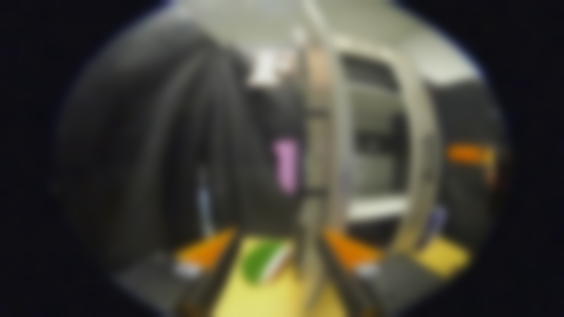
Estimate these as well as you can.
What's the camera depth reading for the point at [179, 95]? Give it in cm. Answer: About 43.8 centimeters from the camera.
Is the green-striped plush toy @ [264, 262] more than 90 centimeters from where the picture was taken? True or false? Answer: False.
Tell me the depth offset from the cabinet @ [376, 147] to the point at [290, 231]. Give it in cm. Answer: Close to 10.6 centimeters.
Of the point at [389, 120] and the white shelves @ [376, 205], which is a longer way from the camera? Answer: The point at [389, 120] is further away.
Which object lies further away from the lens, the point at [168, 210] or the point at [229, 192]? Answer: That would be the point at [229, 192].
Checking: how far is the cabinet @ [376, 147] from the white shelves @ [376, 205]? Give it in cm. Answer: About 33.3 centimeters.
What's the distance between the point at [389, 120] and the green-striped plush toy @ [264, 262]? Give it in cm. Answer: About 90.0 centimeters.
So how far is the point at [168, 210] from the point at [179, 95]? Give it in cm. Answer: Estimated: 47.8 centimeters.
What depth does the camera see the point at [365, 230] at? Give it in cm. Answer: The camera is 54.0 centimeters from the point at [365, 230].
